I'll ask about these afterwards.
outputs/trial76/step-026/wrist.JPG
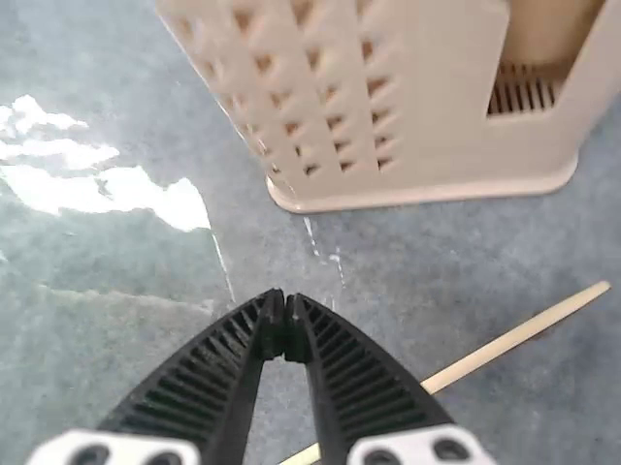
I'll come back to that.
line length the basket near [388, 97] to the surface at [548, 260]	10.6 centimeters
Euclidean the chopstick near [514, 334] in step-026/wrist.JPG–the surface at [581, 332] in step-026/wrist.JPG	2.5 centimeters
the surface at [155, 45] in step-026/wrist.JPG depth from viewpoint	28.6 centimeters
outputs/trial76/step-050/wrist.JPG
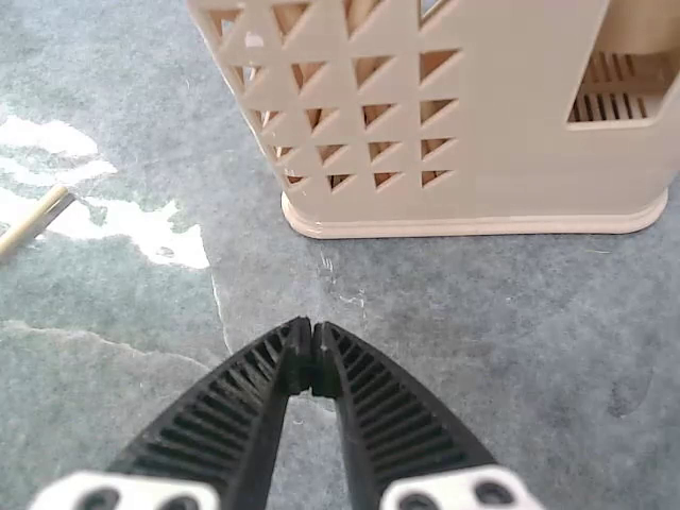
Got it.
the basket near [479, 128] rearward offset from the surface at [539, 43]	2.5 centimeters
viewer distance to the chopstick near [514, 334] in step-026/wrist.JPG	18.0 centimeters
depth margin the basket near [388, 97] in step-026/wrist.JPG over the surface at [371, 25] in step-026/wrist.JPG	2.6 centimeters
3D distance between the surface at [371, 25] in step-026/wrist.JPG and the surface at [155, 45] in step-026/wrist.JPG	22.1 centimeters
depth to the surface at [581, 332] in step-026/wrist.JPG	17.6 centimeters
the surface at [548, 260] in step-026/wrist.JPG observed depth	18.9 centimeters
